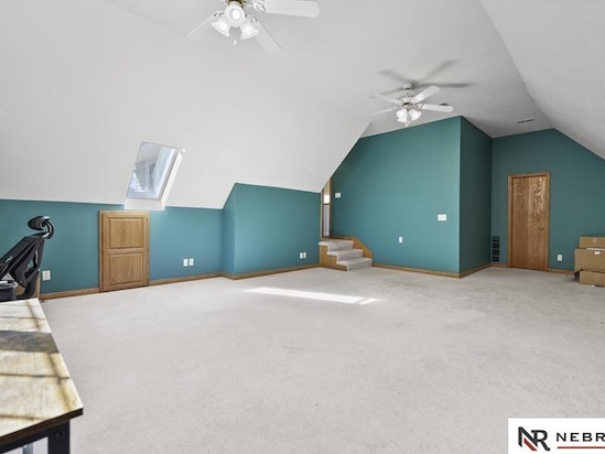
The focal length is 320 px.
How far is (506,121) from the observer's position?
6064mm

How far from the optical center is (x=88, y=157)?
4315 millimetres

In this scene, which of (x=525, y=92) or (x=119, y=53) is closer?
(x=119, y=53)

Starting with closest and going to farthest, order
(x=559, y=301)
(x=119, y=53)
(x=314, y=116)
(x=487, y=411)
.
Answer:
1. (x=487, y=411)
2. (x=119, y=53)
3. (x=559, y=301)
4. (x=314, y=116)

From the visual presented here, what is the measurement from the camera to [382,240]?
23.4 ft

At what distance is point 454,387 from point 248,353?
1569mm

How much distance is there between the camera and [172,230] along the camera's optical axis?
5.60 meters

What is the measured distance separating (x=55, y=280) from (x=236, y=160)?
309 cm

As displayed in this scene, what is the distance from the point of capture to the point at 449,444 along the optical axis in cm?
159

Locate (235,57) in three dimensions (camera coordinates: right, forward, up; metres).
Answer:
(-0.82, 3.97, 2.09)

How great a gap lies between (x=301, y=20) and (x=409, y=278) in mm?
4565

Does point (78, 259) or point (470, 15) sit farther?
point (78, 259)

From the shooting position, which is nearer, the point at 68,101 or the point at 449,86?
the point at 68,101

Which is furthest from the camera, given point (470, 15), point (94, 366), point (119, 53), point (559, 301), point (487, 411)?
point (559, 301)

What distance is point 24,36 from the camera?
306 cm

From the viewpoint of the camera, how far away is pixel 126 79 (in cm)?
375

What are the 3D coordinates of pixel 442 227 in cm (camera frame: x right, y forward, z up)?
(273, 611, -1)

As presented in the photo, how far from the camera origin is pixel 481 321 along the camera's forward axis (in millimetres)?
3427

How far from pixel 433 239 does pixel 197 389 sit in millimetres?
5318

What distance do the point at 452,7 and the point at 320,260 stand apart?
216 inches

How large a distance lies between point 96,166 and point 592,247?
775cm

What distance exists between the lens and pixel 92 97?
374 centimetres

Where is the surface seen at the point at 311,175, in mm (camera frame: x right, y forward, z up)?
(206, 6888, 1106)
